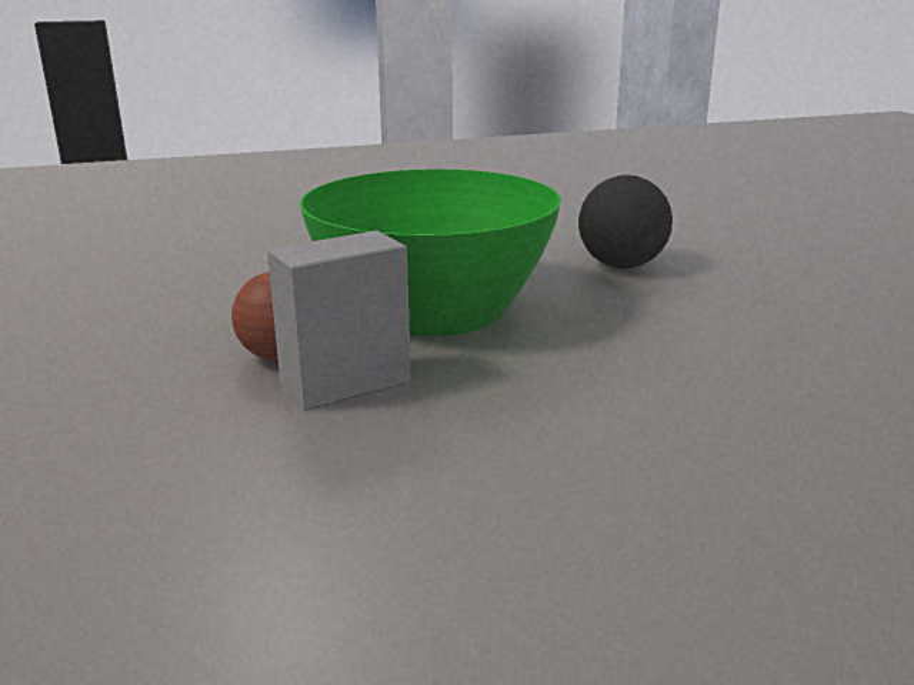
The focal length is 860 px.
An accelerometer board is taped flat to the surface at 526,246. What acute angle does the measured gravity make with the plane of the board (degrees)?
18
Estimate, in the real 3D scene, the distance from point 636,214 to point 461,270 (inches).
6
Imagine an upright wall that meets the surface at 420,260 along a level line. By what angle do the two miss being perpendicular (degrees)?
72
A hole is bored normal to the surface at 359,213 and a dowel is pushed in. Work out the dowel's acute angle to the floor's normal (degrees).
68
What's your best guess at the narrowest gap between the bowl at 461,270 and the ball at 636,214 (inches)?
2
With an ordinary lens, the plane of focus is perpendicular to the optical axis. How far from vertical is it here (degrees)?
24
